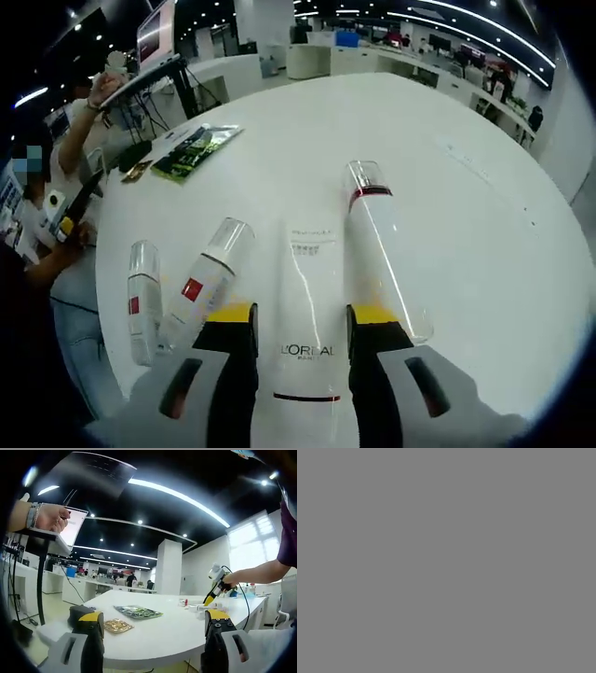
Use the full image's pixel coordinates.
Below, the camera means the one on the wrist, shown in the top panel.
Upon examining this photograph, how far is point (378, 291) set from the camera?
0.12 m

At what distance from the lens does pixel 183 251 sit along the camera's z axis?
176mm

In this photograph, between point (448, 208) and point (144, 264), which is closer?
point (144, 264)

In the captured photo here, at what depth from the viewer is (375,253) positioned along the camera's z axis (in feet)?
0.43

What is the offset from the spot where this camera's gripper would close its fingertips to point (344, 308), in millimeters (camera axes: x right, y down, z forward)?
(21, 12, 10)

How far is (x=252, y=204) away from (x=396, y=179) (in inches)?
6.89

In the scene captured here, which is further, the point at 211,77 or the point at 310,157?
the point at 211,77

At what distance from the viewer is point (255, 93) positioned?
467 millimetres

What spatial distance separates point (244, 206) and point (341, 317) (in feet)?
0.48

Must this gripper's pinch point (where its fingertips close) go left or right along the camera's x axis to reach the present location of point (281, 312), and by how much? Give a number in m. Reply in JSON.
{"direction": "left", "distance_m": 0.027}

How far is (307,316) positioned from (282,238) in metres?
0.07

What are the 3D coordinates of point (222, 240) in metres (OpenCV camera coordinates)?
(-0.063, 0.016, 0.147)

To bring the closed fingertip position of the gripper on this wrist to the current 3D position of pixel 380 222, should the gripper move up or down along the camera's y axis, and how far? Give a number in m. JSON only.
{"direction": "up", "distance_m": 0.053}

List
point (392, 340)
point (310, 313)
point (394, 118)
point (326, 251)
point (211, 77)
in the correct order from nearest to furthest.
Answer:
point (392, 340), point (310, 313), point (326, 251), point (394, 118), point (211, 77)

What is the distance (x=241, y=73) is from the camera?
145.7 cm

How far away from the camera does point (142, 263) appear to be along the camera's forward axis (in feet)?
0.46

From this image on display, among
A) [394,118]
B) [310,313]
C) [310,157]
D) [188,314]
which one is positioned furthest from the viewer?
[394,118]

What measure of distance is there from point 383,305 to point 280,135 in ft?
0.93

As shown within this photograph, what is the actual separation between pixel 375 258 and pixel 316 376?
96mm

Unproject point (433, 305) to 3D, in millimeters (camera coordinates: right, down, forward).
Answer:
(113, 74, 130)

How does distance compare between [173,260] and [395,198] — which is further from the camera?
[395,198]

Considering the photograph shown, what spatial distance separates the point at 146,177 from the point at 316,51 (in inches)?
143.57

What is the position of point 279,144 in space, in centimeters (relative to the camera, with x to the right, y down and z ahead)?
(-3.5, -11.4, 28.1)

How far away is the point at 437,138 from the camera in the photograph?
29.8 cm

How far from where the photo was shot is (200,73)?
1.23m

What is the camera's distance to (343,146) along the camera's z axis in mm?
271

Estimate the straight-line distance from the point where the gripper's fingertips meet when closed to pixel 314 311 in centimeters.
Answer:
1.7
